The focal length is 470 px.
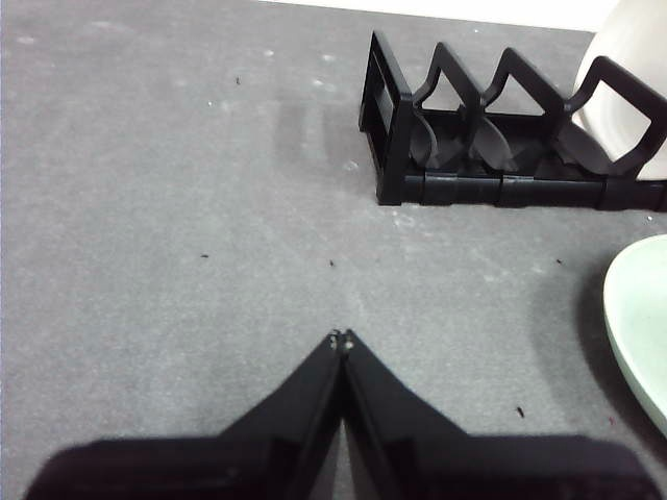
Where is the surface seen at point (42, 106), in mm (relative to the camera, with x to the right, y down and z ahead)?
(-227, -109, 360)

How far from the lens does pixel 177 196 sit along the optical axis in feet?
0.983

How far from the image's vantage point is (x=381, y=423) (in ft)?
0.269

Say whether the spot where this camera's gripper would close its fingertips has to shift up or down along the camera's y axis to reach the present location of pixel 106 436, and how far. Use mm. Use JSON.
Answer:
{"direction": "down", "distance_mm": 46}

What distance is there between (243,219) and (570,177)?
229 millimetres

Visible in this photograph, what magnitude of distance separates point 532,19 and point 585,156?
1.355ft

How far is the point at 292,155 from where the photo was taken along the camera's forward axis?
1.154 ft

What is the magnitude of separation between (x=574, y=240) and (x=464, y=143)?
0.097 meters

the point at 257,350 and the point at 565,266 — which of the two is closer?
the point at 257,350

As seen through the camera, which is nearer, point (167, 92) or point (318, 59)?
point (167, 92)

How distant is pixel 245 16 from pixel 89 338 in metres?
0.471

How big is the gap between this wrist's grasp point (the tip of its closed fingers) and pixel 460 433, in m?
0.058

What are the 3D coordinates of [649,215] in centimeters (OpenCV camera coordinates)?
(22.5, -2.6, 34.7)

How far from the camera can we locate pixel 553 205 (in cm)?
34.1

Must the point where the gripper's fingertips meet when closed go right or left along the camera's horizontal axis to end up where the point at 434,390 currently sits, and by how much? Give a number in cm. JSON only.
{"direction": "right", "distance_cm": 4.3}

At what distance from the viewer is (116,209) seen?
0.284 m

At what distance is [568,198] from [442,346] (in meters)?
0.172

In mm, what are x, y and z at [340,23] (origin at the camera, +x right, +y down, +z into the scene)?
(-1, -281, 587)

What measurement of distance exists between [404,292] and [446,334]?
3.3 centimetres

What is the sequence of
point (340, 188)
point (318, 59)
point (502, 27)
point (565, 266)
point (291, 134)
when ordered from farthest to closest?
1. point (502, 27)
2. point (318, 59)
3. point (291, 134)
4. point (340, 188)
5. point (565, 266)

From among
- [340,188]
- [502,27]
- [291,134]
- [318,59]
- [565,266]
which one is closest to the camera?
[565,266]

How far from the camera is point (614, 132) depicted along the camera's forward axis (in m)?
0.392

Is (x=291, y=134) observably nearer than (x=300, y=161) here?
No

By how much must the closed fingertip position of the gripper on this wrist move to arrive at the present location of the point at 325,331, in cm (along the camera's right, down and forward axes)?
(-0.8, 1.4, 10.2)

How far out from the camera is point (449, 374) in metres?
0.225

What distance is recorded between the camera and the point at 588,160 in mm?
358

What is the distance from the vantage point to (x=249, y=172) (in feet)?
1.079
